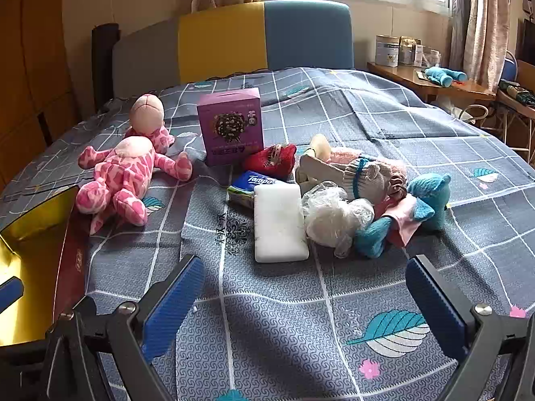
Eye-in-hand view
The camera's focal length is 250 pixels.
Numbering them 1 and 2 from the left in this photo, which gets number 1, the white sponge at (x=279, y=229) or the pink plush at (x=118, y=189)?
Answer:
the pink plush
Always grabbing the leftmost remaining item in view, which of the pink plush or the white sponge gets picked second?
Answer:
the white sponge
